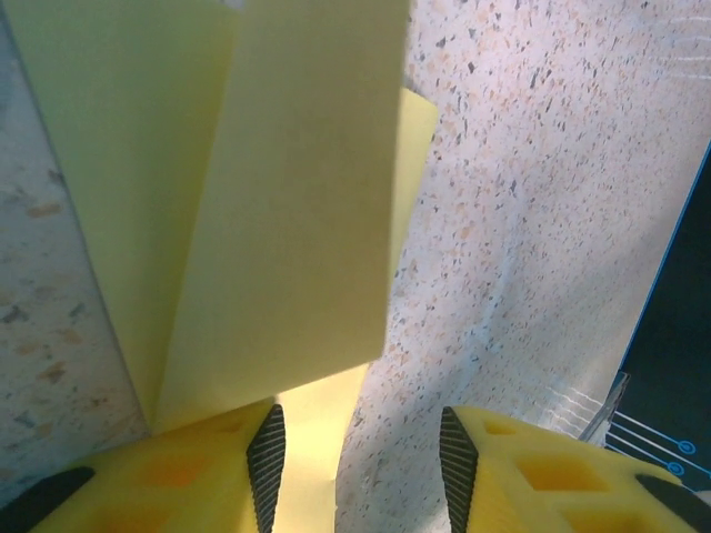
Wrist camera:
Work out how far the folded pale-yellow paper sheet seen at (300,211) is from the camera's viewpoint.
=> 7.7 cm, roughly.
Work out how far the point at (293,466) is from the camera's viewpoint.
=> 10.5 cm, roughly.
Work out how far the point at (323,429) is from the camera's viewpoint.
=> 10.8 cm, roughly.
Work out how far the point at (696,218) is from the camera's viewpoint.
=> 50.1 cm, roughly.
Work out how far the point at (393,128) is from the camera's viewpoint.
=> 8.8 cm, roughly.
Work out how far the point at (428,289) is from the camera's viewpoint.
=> 12.4 cm, roughly.
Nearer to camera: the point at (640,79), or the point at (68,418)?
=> The point at (68,418) is nearer.
